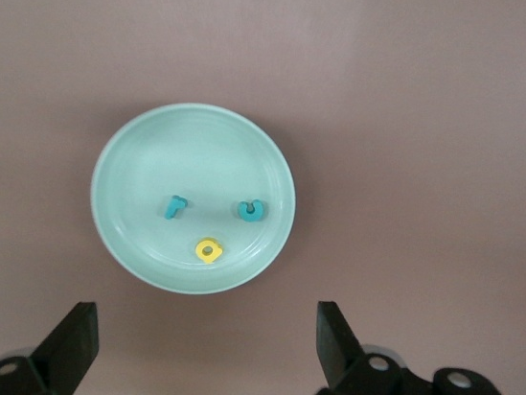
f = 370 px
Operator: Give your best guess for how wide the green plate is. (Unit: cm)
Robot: ~19.7 cm
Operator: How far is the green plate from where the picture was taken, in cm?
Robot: ~36.9 cm
